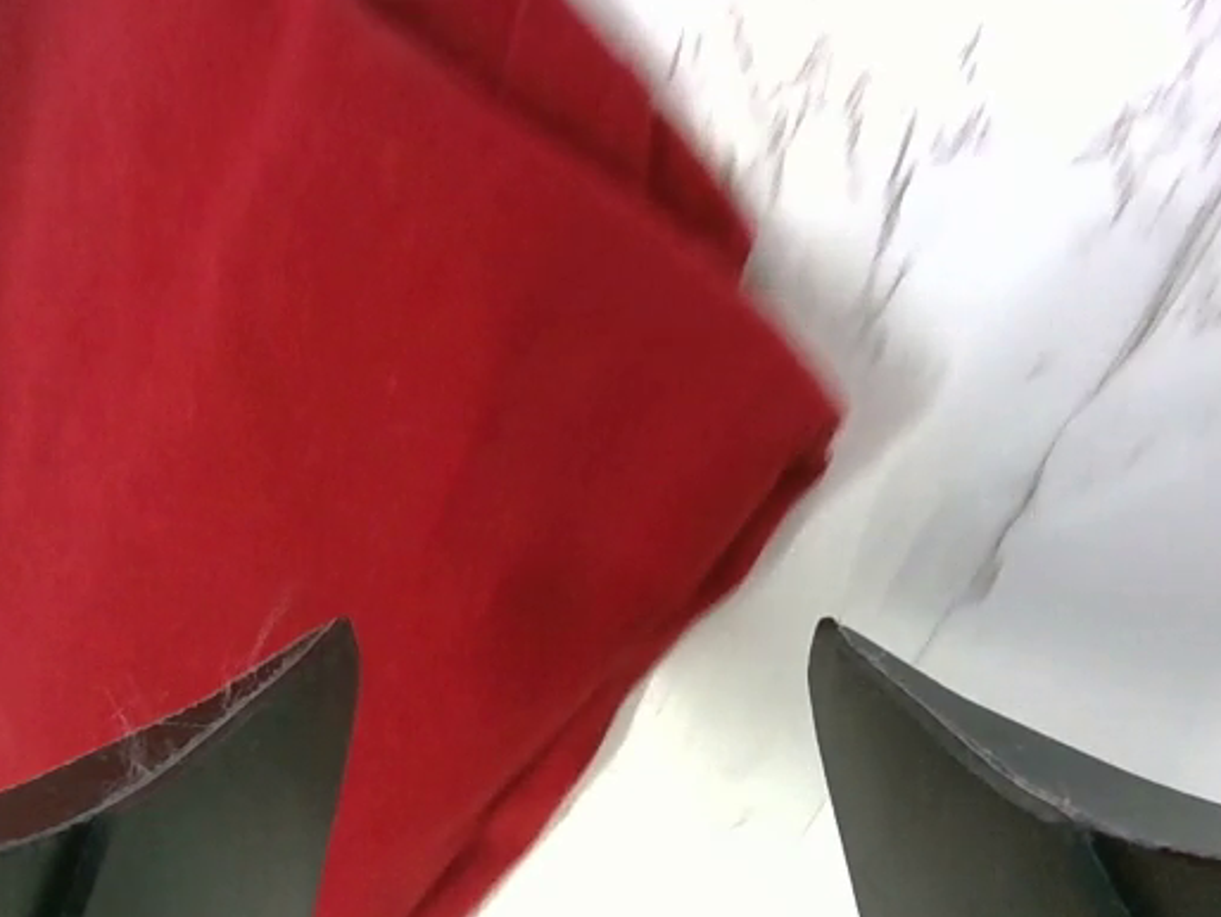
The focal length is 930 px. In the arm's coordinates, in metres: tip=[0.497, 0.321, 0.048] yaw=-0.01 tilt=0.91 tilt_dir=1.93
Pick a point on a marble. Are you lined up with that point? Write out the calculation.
Marble: at (1048, 179)
Where the gripper would land if it went straight down: (625, 632)
Gap right in the image: about 0.068 m
Gap up in the image: about 0.073 m
Image right, in the arm's axes = (cos(yaw), sin(yaw)) = (cos(-0.01), sin(-0.01)) = (1.000, -0.010)
Image up, in the arm's axes = (-sin(yaw), cos(yaw)) = (0.010, 1.000)
Move = gap right * image right + gap up * image up = 0.068 * (1.000, -0.010) + 0.073 * (0.010, 1.000) = (0.069, 0.072) m
New position = tip + move = (0.497, 0.321) + (0.069, 0.072) = (0.566, 0.393) m
Distance to move = sqrt(0.069^2 + 0.072^2) = 0.100 m
Lined up (within 0.02 m)? 0.100 >= 0.02, so no
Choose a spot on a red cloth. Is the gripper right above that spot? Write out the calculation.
Red cloth: at (281, 302)
Where the gripper would land if it went straight down: (625, 632)
Gap right in the image: about -0.068 m
Gap up in the image: about 0.063 m
Image right, in the arm's axes = (cos(yaw), sin(yaw)) = (cos(-0.01), sin(-0.01)) = (1.000, -0.010)
Image up, in the arm's axes = (-sin(yaw), cos(yaw)) = (0.010, 1.000)
Move = gap right * image right + gap up * image up = -0.068 * (1.000, -0.010) + 0.063 * (0.010, 1.000) = (-0.067, 0.064) m
New position = tip + move = (0.497, 0.321) + (-0.067, 0.064) = (0.430, 0.385) m
Distance to move = sqrt((-0.067)^2 + 0.064^2) = 0.093 m
Lined up (within 0.02 m)? 0.093 >= 0.02, so no
